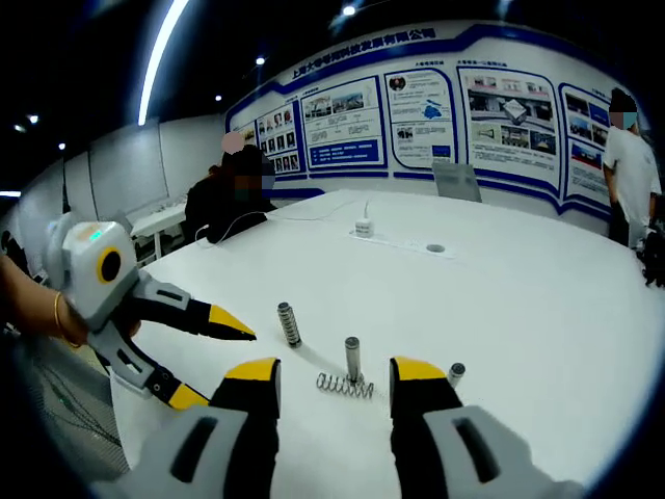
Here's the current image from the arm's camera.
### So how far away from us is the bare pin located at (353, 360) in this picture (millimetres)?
166 mm

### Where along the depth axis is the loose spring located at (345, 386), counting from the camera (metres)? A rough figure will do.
0.18 m

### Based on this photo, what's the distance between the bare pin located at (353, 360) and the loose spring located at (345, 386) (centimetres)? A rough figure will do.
4 cm

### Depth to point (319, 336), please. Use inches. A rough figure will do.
10 in

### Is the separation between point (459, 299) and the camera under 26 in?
yes

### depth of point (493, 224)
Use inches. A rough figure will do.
21 in

